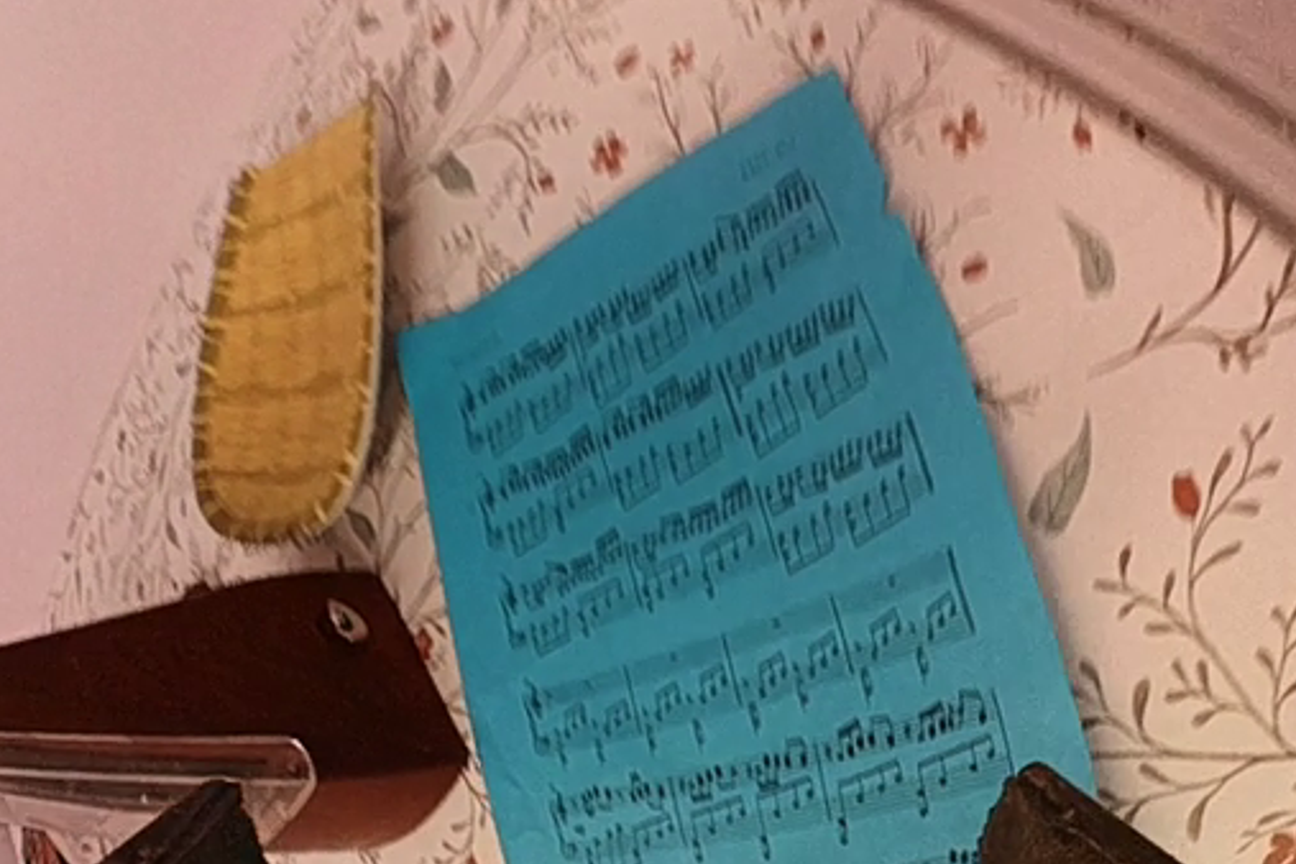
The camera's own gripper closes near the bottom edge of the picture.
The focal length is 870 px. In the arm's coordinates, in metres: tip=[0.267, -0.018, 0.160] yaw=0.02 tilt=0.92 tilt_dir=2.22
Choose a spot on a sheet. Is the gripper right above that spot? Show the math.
Sheet: pixel (765, 668)
Spot straight below the gripper: (969, 695)
Gap right in the image ≈ -0.062 m
Gap up in the image ≈ 0.010 m
Image right, in the arm's axes = (cos(yaw), sin(yaw)) = (cos(0.02), sin(0.02)) = (1.000, 0.020)
Image up, in the arm's axes = (-sin(yaw), cos(yaw)) = (-0.020, 1.000)
Move = gap right × image right + gap up × image up = -0.062 × (1.000, 0.020) + 0.010 × (-0.020, 1.000) = (-0.062, 0.009) m
Target = tip + move = (0.267, -0.018) + (-0.062, 0.009) = (0.205, -0.009) m
Length of the move = √((-0.062)² + 0.009²) = 0.063 m
Lined up (within 0.02 m)? 0.063 ≥ 0.02, so no
